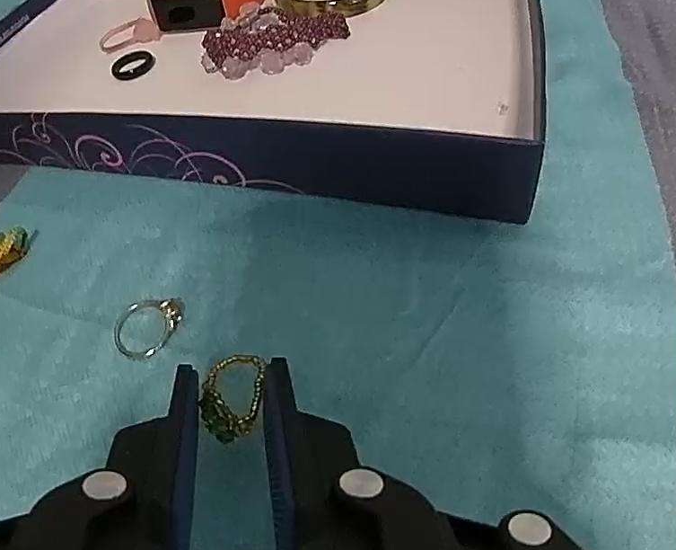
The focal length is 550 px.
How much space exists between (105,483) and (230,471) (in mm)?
55

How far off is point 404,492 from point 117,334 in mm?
108

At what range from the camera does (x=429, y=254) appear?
16.1 centimetres

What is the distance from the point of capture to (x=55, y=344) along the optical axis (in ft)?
0.505

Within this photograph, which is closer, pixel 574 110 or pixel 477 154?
pixel 477 154

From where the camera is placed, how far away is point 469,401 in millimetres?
132

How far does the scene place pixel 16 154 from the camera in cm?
20.9

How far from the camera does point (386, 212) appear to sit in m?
0.173

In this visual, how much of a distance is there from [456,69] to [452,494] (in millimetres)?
170

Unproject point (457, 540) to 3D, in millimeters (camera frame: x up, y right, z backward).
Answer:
(-41, 20, -78)

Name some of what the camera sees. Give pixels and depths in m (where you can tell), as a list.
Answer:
- yellow pendant (4, 250): 0.172 m
- black ring (131, 65)
- green stone (231, 401): 0.136 m
- dark blue tray (242, 162): 0.176 m
- silver ring (148, 325)

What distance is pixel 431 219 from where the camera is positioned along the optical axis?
170mm

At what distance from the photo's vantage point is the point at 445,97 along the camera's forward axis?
8.14 inches

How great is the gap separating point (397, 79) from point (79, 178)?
138 millimetres

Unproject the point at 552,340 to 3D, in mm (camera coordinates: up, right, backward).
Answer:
(-18, 58, -139)

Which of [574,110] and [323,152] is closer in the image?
[323,152]

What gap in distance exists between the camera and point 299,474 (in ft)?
0.278

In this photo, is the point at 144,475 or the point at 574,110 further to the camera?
the point at 574,110
